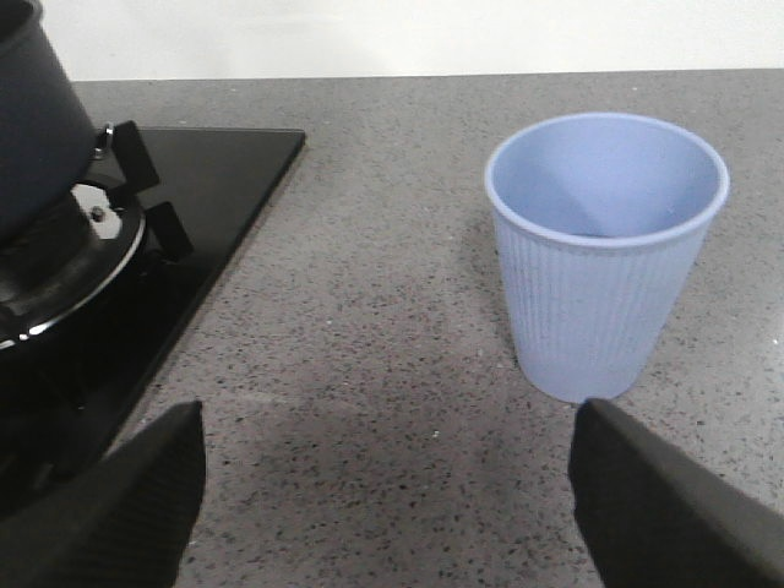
Input: How much reach is still needed along the approach axis to get level with the pale blue ribbed cup at <605, 199>?
Output: 16 cm
Input: What's the horizontal offset of the pale blue ribbed cup at <605, 199> from the tool tip in this view?
Output: right 9 cm
